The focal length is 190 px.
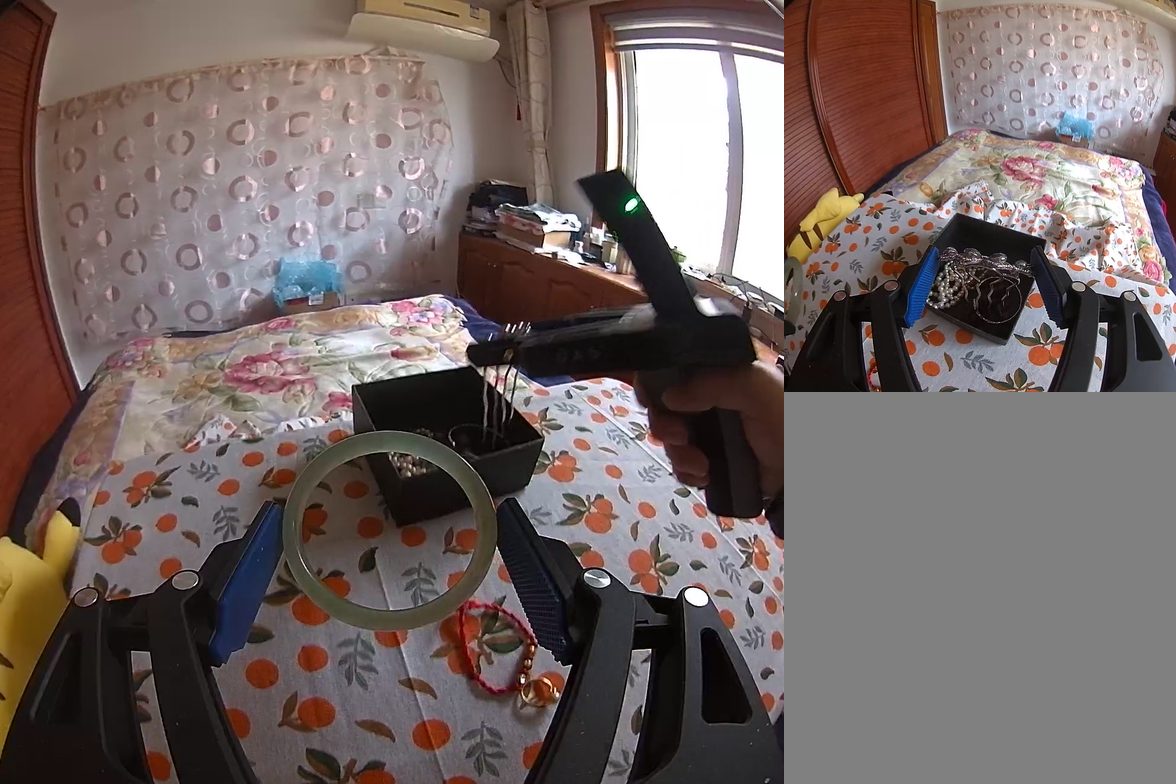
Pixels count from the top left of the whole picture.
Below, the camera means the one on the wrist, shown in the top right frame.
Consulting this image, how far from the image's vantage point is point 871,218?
34.8 centimetres

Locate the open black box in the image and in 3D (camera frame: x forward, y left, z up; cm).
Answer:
[955,223], at (25.2, 3.3, -3.8)

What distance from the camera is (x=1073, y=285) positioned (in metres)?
0.07

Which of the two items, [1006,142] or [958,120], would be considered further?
[958,120]

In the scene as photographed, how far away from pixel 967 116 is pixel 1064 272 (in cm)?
223.7

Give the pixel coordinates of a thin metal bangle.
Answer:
(1001, 318)

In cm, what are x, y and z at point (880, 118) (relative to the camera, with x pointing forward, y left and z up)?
(85.4, 54.9, 43.3)

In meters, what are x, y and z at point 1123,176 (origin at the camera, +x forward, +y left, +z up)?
(0.885, -0.872, 0.133)

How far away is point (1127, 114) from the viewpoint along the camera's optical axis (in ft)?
4.07

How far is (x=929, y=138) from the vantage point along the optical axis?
1286 mm

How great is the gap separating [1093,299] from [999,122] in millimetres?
2110

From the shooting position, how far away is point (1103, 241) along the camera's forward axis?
473 millimetres

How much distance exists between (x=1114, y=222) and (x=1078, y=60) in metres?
1.59

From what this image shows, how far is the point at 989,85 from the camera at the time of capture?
1744 millimetres

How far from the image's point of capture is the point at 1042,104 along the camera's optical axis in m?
1.66

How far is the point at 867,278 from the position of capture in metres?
0.24

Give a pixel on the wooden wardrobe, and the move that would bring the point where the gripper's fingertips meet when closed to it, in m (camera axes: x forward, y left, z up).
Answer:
[850, 106], offset (0.529, 0.632, 0.483)

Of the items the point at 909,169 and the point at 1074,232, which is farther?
the point at 909,169

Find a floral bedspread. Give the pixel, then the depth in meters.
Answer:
(1046, 175), 0.935 meters

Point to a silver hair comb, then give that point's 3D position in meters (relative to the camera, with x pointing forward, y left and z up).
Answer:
(967, 256), at (0.120, 0.008, -0.041)

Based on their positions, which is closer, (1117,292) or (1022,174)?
(1117,292)

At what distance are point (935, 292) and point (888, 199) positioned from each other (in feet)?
0.87
